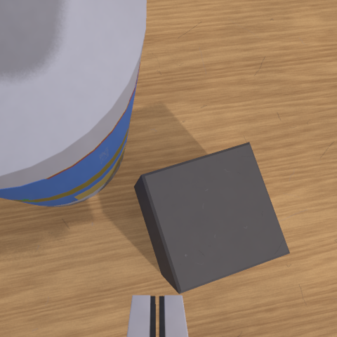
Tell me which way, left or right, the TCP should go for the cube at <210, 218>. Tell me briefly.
Right.
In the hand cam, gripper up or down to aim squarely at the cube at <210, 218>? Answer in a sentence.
Move up in the image.
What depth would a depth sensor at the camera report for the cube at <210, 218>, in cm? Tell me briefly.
Maybe 12 cm.
